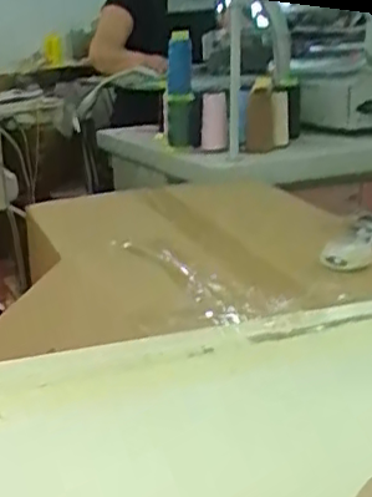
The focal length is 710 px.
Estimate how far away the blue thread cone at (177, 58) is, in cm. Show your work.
Endpoints: (180, 30), (178, 95)
Actual span ~ 13.7 cm
Span in pixels = sqrt((180 - 178)**2 + (95 - 30)**2) = 65 px
Distance = focal length * actual span / span in pixels = 710 * 13.7 / 65 = 149.6 cm
